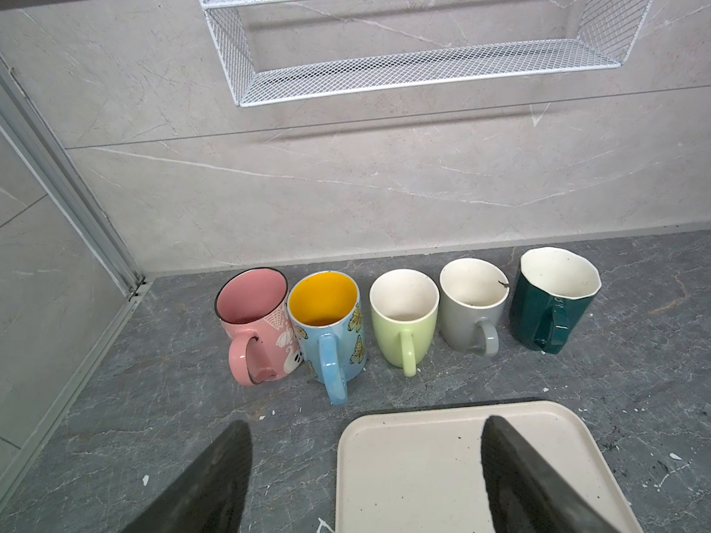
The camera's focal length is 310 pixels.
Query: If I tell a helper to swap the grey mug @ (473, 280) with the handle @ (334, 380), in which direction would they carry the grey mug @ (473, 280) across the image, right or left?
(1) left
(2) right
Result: 1
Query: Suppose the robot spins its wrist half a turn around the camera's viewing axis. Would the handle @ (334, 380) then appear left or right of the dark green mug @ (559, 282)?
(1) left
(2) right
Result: 2
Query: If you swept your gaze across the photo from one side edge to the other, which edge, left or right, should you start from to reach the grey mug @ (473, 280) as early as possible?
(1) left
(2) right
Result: 2
